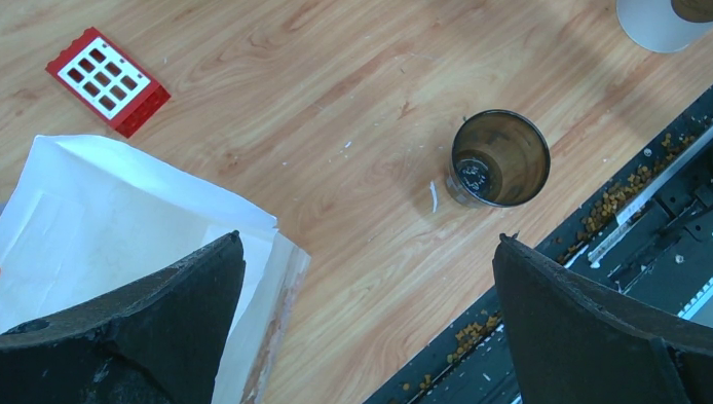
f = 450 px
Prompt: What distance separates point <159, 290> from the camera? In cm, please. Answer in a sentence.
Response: The distance from the camera to point <159, 290> is 9.5 cm.

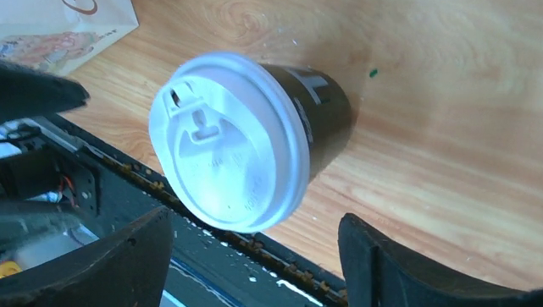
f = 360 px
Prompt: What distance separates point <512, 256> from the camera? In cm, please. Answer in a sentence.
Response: The distance from the camera to point <512, 256> is 20.4 cm.

